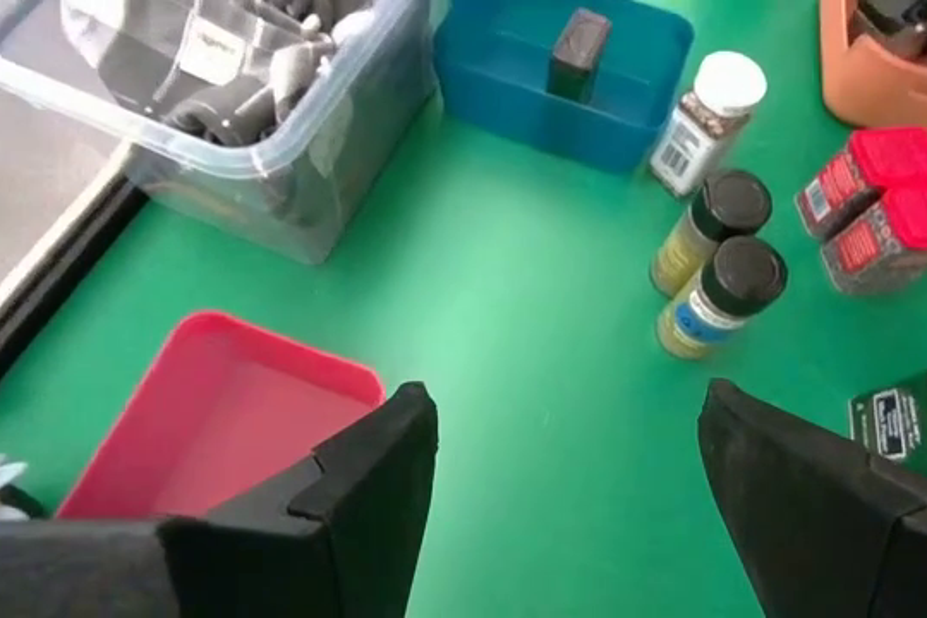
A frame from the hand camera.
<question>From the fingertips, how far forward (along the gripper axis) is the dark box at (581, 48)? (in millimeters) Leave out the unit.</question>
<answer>340</answer>
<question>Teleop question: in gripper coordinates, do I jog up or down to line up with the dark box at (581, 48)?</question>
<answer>up</answer>
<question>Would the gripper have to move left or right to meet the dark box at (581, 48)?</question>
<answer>right</answer>
